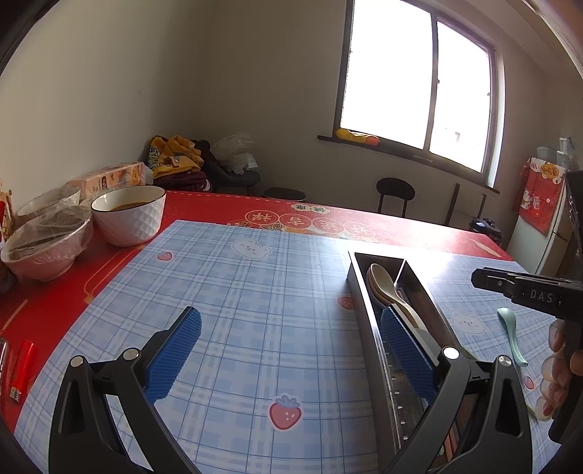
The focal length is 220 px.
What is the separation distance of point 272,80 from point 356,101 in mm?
545

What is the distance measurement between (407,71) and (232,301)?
5.593ft

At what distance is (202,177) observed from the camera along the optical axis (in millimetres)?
780

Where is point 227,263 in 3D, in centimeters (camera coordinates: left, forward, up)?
(8.9, 31.0, -3.0)

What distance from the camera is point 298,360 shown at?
18.4 centimetres

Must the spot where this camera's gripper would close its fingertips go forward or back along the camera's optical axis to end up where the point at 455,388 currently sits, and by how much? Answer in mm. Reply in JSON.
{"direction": "back", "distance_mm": 89}

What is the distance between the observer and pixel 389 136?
1.27 meters

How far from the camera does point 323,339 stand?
0.21m

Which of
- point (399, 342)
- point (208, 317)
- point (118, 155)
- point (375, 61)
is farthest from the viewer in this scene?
point (375, 61)

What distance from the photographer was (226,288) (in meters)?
0.26

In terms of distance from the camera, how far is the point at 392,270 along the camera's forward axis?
30.3 cm

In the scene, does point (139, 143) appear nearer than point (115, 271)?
No

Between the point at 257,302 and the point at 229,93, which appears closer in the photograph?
the point at 257,302

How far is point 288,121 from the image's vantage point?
3.715 ft

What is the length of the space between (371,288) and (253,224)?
269 mm

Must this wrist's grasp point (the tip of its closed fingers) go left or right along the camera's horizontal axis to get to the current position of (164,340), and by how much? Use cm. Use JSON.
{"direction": "left", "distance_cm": 4.9}

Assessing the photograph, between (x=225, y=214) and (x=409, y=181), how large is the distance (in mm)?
1240

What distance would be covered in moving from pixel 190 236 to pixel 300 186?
997 millimetres

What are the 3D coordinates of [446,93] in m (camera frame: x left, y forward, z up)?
(-1.162, 1.068, 1.102)

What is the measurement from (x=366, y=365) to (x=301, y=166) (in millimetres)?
1192

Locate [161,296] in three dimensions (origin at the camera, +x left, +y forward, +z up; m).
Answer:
(0.151, 0.228, -0.063)

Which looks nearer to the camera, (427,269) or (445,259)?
(427,269)

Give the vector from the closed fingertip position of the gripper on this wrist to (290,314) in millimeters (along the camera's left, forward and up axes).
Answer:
(-2, 107, -44)

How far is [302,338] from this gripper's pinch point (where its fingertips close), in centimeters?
10.0

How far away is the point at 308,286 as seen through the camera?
0.28 meters

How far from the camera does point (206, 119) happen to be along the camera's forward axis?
111.0cm

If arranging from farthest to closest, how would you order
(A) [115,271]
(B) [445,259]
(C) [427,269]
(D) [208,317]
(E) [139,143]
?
(E) [139,143]
(B) [445,259]
(C) [427,269]
(A) [115,271]
(D) [208,317]
